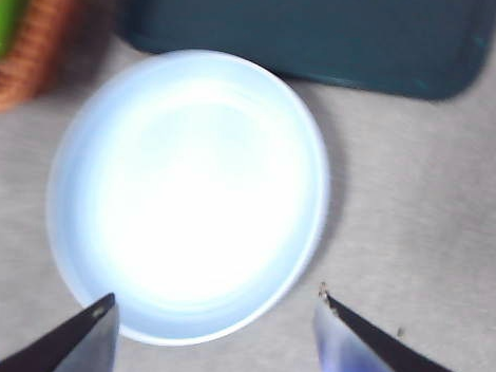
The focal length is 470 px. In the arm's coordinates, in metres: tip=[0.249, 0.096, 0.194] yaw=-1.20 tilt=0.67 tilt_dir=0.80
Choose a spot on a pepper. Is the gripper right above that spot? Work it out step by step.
Pepper: at (1, 10)
Going straight down, the gripper lands at: (305, 318)
Error right in the picture ≈ -0.226 m
Error up in the picture ≈ 0.238 m
Picture right, in the arm's axes = (cos(yaw), sin(yaw)) = (cos(-1.20), sin(-1.20)) = (0.362, -0.932)
Picture up, in the arm's axes = (-sin(yaw), cos(yaw)) = (0.932, 0.362)
Move = error right * picture right + error up * picture up = -0.226 * (0.362, -0.932) + 0.238 * (0.932, 0.362) = (0.140, 0.297) m
New position = tip + move = (0.249, 0.096) + (0.140, 0.297) = (0.389, 0.393) m
Distance to move = sqrt(0.140^2 + 0.297^2) = 0.328 m
Lined up (within 0.02 m)? 0.328 >= 0.02, so no
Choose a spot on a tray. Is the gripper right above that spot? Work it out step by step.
Tray: at (325, 20)
Going straight down, the gripper lands at: (305, 318)
Error right in the picture ≈ 0.021 m
Error up in the picture ≈ 0.199 m
Picture right, in the arm's axes = (cos(yaw), sin(yaw)) = (cos(-1.20), sin(-1.20)) = (0.362, -0.932)
Picture up, in the arm's axes = (-sin(yaw), cos(yaw)) = (0.932, 0.362)
Move = error right * picture right + error up * picture up = 0.021 * (0.362, -0.932) + 0.199 * (0.932, 0.362) = (0.193, 0.052) m
New position = tip + move = (0.249, 0.096) + (0.193, 0.052) = (0.442, 0.148) m
Distance to move = sqrt(0.193^2 + 0.052^2) = 0.200 m
Lined up (within 0.02 m)? 0.200 >= 0.02, so no
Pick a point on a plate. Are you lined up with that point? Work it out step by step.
Plate: at (189, 196)
Going straight down, the gripper lands at: (305, 318)
Error right in the picture ≈ -0.079 m
Error up in the picture ≈ 0.086 m
Picture right, in the arm's axes = (cos(yaw), sin(yaw)) = (cos(-1.20), sin(-1.20)) = (0.362, -0.932)
Picture up, in the arm's axes = (-sin(yaw), cos(yaw)) = (0.932, 0.362)
Move = error right * picture right + error up * picture up = -0.079 * (0.362, -0.932) + 0.086 * (0.932, 0.362) = (0.052, 0.105) m
New position = tip + move = (0.249, 0.096) + (0.052, 0.105) = (0.301, 0.201) m
Distance to move = sqrt(0.052^2 + 0.105^2) = 0.117 m
Lined up (within 0.02 m)? 0.117 >= 0.02, so no
